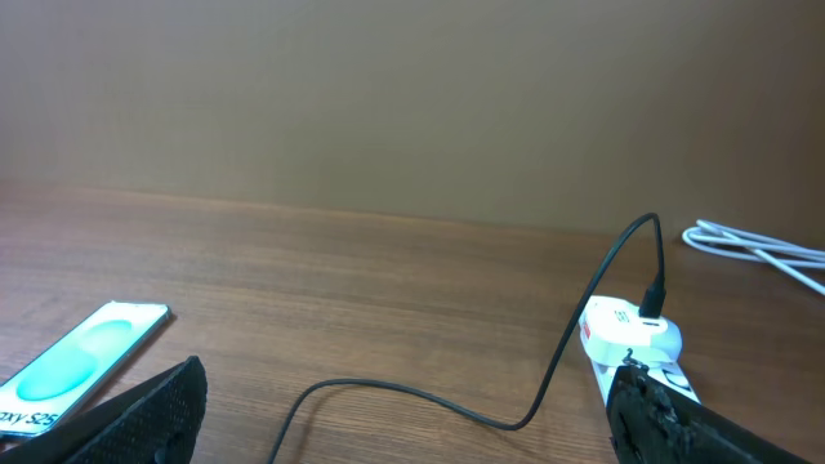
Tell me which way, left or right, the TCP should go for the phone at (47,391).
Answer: left
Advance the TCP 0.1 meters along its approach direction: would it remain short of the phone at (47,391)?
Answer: Yes.
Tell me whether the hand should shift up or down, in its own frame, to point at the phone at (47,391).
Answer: Down.
